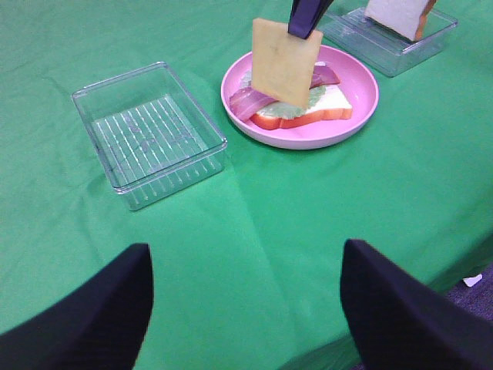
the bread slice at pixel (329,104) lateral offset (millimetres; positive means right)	117
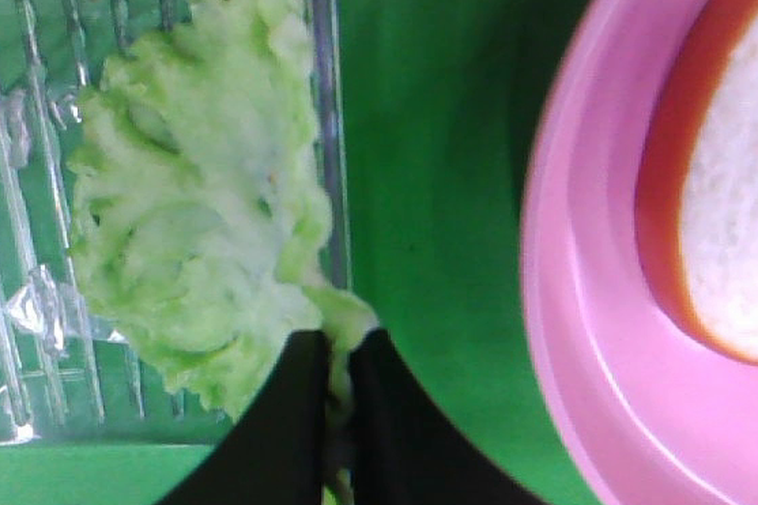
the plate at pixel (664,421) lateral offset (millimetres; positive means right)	81
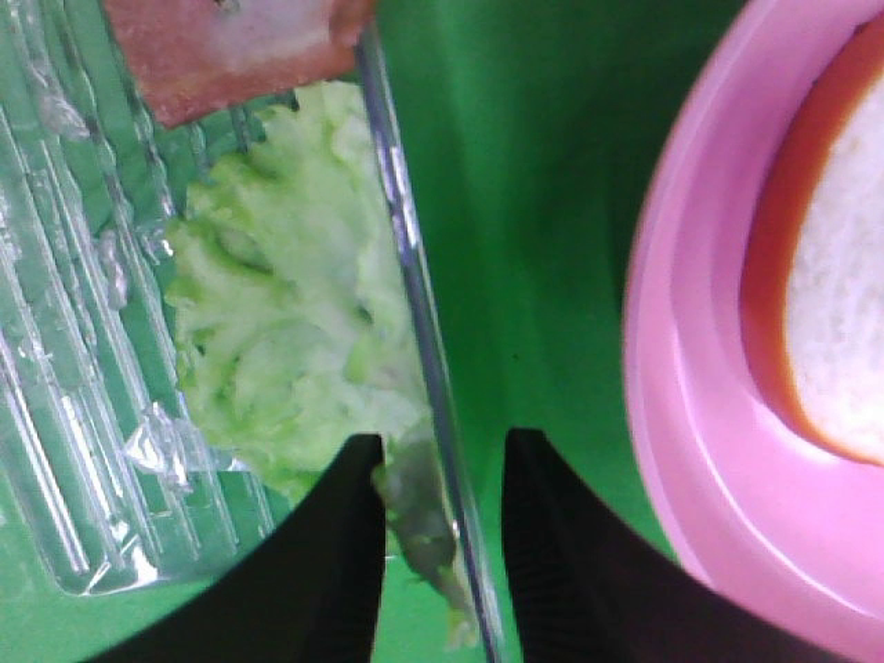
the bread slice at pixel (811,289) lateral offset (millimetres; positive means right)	73
